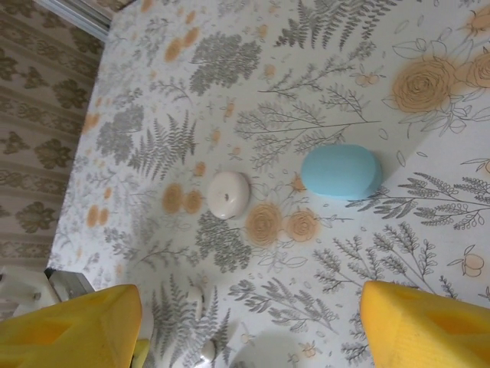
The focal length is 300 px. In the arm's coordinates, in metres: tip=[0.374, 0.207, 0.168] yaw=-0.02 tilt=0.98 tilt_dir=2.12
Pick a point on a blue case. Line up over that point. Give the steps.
Blue case: at (341, 172)
Going straight down, the gripper lands at: (387, 289)
Gap right in the picture ~ -0.012 m
Gap up in the picture ~ 0.082 m
Picture right, in the arm's axes = (cos(yaw), sin(yaw)) = (cos(-0.02), sin(-0.02)) = (1.000, -0.020)
Picture up, in the arm's axes = (-sin(yaw), cos(yaw)) = (0.020, 1.000)
Move = gap right * picture right + gap up * picture up = -0.012 * (1.000, -0.020) + 0.082 * (0.020, 1.000) = (-0.010, 0.082) m
Goal = tip + move = (0.374, 0.207) + (-0.010, 0.082) = (0.364, 0.289) m
Length of the move = sqrt((-0.010)**2 + 0.082**2) = 0.083 m
Already lined up (within 0.02 m)? 0.083 >= 0.02, so no
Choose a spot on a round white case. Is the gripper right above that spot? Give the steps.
Round white case: at (228, 194)
Going straight down, the gripper lands at: (387, 289)
Gap right in the picture ~ -0.127 m
Gap up in the picture ~ 0.089 m
Picture right, in the arm's axes = (cos(yaw), sin(yaw)) = (cos(-0.02), sin(-0.02)) = (1.000, -0.020)
Picture up, in the arm's axes = (-sin(yaw), cos(yaw)) = (0.020, 1.000)
Move = gap right * picture right + gap up * picture up = -0.127 * (1.000, -0.020) + 0.089 * (0.020, 1.000) = (-0.125, 0.092) m
Goal = tip + move = (0.374, 0.207) + (-0.125, 0.092) = (0.249, 0.299) m
Length of the move = sqrt((-0.125)**2 + 0.092**2) = 0.155 m
Lined up (within 0.02 m)? 0.155 >= 0.02, so no
